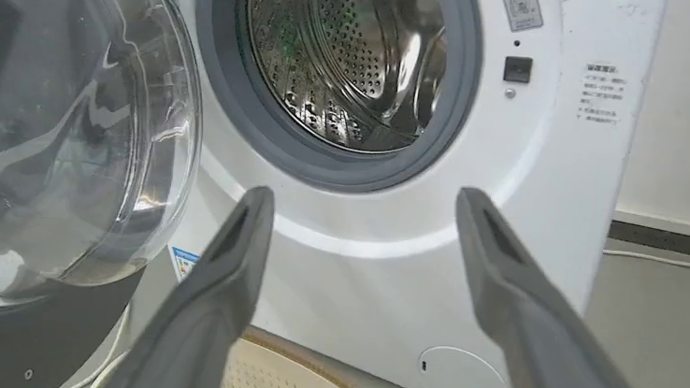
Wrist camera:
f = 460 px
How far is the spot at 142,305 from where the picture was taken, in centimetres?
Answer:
82.3 centimetres.
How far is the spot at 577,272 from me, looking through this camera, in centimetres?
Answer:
43.0 centimetres.
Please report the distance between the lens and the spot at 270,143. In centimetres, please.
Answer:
57.5 centimetres.
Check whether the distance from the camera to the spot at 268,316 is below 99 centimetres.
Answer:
Yep.
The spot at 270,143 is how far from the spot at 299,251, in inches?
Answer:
5.8 inches.
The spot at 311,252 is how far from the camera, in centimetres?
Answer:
59.6 centimetres.
